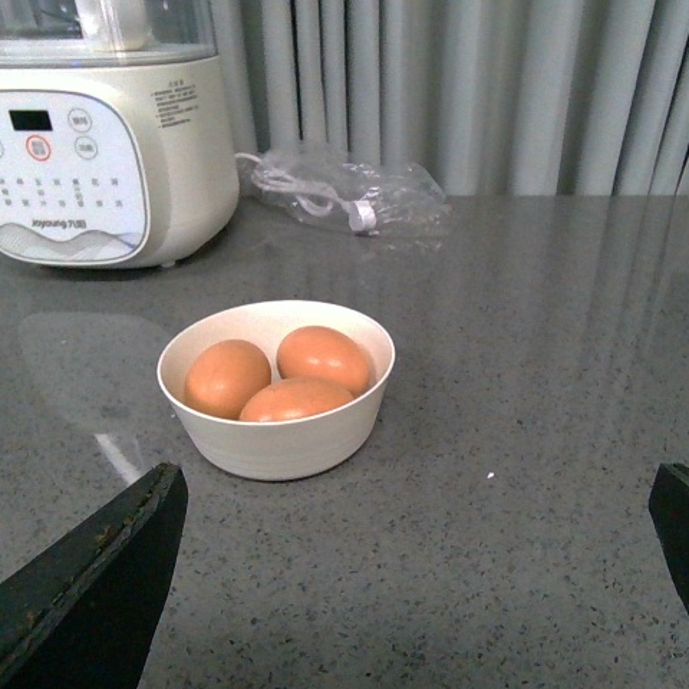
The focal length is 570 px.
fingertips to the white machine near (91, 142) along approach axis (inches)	13.7
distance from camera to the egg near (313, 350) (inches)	11.7
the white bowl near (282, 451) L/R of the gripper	left
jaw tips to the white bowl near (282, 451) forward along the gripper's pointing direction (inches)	4.6
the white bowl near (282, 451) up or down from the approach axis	down
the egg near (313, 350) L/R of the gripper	left
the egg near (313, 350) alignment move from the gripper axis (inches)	1.3 left / 3.1 down
